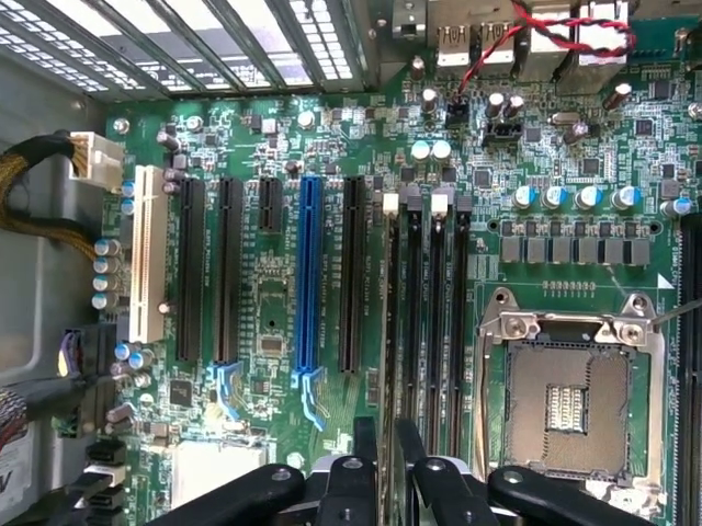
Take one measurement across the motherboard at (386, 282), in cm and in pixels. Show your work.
Real size: about 26.8 cm
Edges: (105, 282), (680, 282)
Size in the image = 680 - 105 = 575 px
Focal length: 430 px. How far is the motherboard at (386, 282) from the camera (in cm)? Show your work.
Depth = focal length * real size / size in the image = 430 * 26.8 / 575 = 20.0 cm
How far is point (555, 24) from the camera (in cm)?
16.4
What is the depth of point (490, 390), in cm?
19.3
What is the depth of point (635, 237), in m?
0.18
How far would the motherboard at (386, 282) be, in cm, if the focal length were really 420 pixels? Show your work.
Depth = focal length * real size / size in the image = 420 * 26.8 / 575 = 19.6 cm
